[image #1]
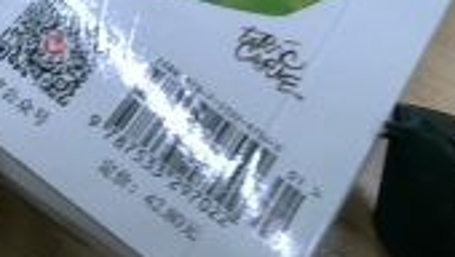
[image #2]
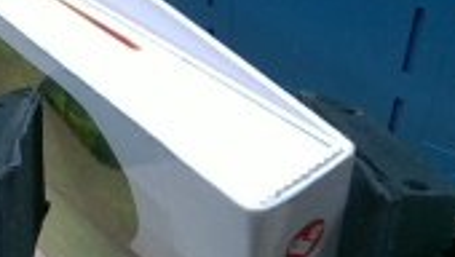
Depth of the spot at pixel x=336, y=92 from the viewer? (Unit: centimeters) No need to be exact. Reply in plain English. Its depth is about 23 cm.
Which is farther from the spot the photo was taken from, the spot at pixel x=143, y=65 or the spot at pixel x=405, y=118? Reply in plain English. The spot at pixel x=405, y=118, by depth.
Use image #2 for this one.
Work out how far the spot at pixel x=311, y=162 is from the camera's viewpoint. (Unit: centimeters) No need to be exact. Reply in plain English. That's 8 cm.
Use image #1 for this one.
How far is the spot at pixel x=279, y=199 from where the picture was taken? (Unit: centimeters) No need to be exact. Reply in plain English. Roughly 9 cm.
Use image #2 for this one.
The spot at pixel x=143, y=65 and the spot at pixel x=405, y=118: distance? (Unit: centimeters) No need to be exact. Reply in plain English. approx 15 cm
